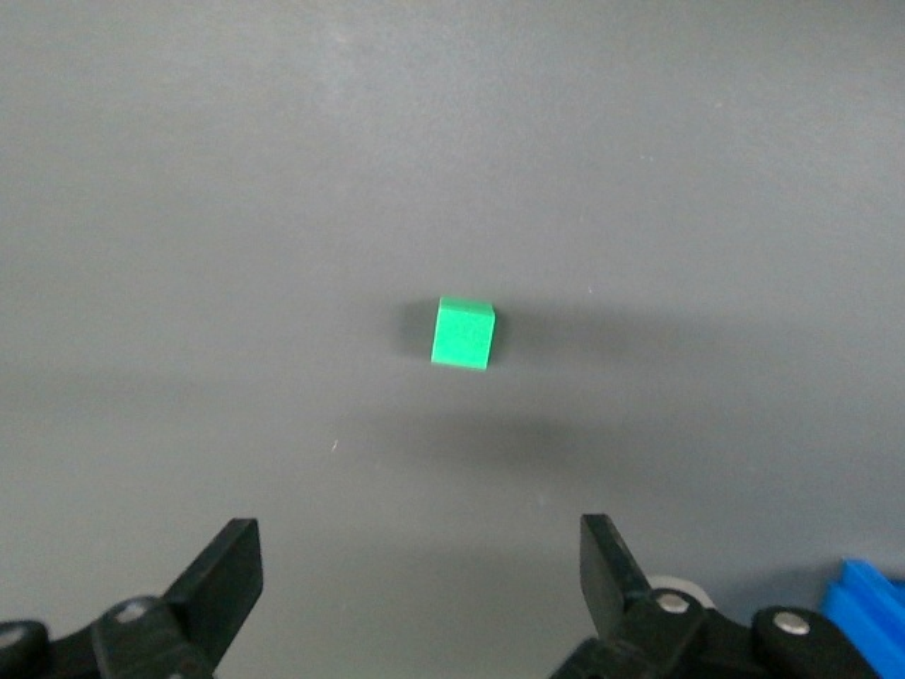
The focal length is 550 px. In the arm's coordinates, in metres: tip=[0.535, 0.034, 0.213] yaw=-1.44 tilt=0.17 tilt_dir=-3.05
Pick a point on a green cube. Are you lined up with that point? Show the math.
Green cube: pixel (464, 334)
Going straight down, the gripper lands at: (443, 356)
Error right in the image ≈ 0.014 m
Error up in the image ≈ 0.022 m
Image right, in the arm's axes = (cos(yaw), sin(yaw)) = (cos(-1.44), sin(-1.44)) = (0.130, -0.991)
Image up, in the arm's axes = (-sin(yaw), cos(yaw)) = (0.991, 0.130)
Move = error right × image right + error up × image up = 0.014 × (0.130, -0.991) + 0.022 × (0.991, 0.130) = (0.024, -0.011) m
New position = tip + move = (0.535, 0.034) + (0.024, -0.011) = (0.559, 0.023) m
Distance to move = √(0.024² + (-0.011)²) = 0.026 m
Lined up (within 0.02 m)? 0.026 ≥ 0.02, so no
